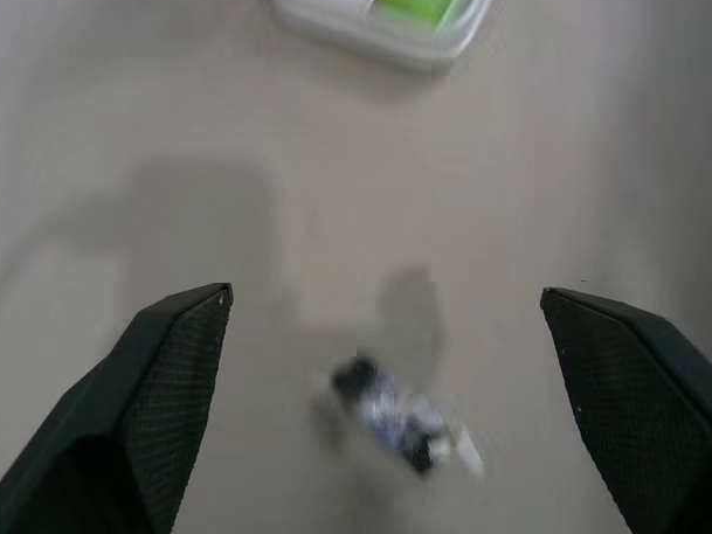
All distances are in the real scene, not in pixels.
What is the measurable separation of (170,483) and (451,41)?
0.169 meters

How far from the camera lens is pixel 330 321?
14.9 cm

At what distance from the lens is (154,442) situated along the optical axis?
0.065 metres

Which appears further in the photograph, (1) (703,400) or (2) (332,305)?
(2) (332,305)

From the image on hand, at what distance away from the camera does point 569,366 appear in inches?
3.61

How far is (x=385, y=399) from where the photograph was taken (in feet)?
0.435

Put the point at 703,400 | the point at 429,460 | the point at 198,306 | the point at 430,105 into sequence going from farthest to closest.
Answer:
1. the point at 430,105
2. the point at 429,460
3. the point at 198,306
4. the point at 703,400

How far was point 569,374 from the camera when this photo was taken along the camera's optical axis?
0.302 ft

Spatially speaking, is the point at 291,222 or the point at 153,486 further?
the point at 291,222

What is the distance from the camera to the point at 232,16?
0.184 metres

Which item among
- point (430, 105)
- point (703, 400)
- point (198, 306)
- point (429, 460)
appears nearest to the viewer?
point (703, 400)

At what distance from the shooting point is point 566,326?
93 mm

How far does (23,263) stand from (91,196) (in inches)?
1.25

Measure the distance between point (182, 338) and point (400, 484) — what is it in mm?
84

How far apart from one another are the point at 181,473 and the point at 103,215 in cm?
11.8

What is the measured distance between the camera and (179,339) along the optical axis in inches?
2.93

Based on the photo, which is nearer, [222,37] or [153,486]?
[153,486]

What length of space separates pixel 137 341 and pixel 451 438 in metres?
0.094

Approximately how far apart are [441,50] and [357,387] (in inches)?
4.97

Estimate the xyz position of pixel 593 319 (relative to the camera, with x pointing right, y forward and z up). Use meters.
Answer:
(0.043, 0.082, -0.009)

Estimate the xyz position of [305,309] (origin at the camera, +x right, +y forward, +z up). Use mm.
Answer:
(-16, 151, -14)

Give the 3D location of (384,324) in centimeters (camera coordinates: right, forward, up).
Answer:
(0.9, 14.9, -1.8)

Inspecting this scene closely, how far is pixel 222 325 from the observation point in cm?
9.7
